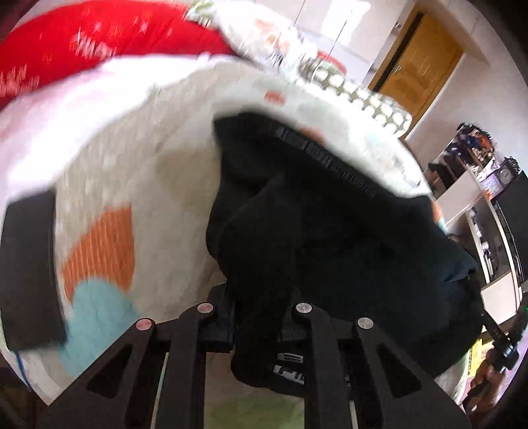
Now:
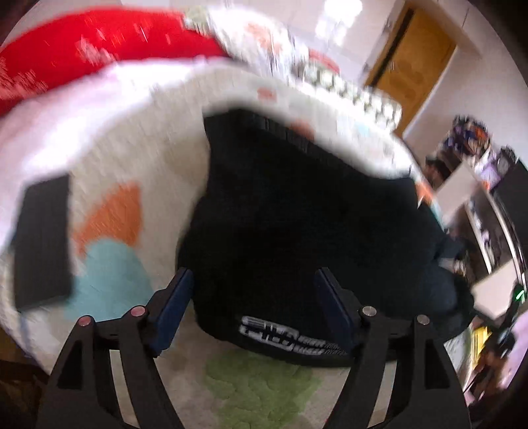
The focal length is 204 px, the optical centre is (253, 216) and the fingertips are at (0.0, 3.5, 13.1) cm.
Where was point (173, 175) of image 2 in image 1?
[169, 197]
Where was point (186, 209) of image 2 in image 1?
[186, 240]
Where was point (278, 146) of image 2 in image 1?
[294, 157]
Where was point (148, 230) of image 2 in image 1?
[140, 268]
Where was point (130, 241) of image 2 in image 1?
[121, 281]
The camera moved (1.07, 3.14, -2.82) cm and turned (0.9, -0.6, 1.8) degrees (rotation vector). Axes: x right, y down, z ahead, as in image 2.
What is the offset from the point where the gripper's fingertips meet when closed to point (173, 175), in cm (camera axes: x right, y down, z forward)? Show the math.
Same point in image 1: (169, 197)
Lens distortion: too large to triangulate
Depth ≈ 20.6 cm
Right of the camera ≈ -8.8 cm
Down from the camera ≈ -4.4 cm
Offset = (right, down, depth) - fingertips = (-8.8, -4.4, 20.6) - (0.0, 3.5, 13.1) = (-8.8, -7.9, 7.5) cm
Between the fingers? no
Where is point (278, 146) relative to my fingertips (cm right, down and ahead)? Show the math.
Same point in image 1: (294, 157)
Lens distortion: too large to triangulate
Depth ≈ 24.1 cm
Right of the camera ≈ 3.1 cm
Down from the camera ≈ -8.6 cm
Offset = (right, down, depth) - fingertips = (3.1, -8.6, 24.1) - (0.0, 3.5, 13.1) = (3.1, -12.1, 11.0) cm
Between the fingers? no
